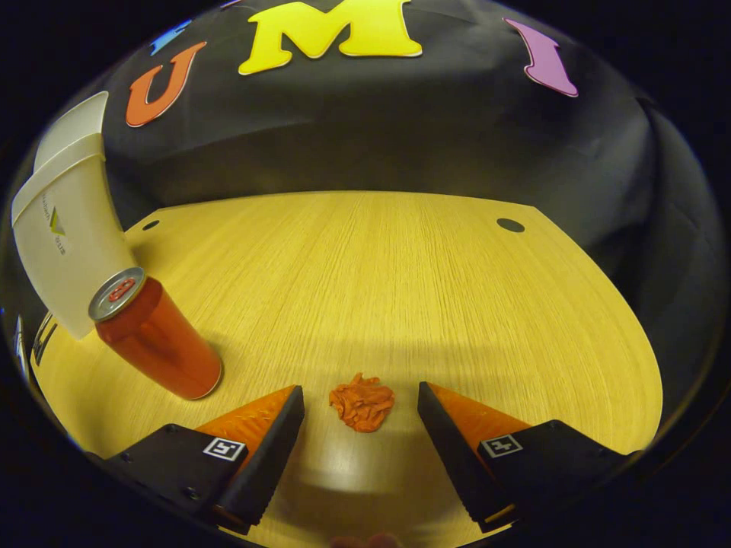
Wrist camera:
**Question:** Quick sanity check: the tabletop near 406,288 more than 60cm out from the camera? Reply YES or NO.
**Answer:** NO.

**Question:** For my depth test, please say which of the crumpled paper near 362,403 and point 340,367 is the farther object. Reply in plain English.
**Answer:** Of the pair the crumpled paper near 362,403 and point 340,367, the one farther out is point 340,367.

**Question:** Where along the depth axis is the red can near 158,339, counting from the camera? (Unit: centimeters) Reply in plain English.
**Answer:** From where the picture was taken, the red can near 158,339 is about 10.2cm away.

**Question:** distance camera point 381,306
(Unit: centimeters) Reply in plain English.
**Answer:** From the viewpoint of this photo, point 381,306 is 24.0cm away.

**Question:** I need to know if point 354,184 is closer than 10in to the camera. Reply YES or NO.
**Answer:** NO.

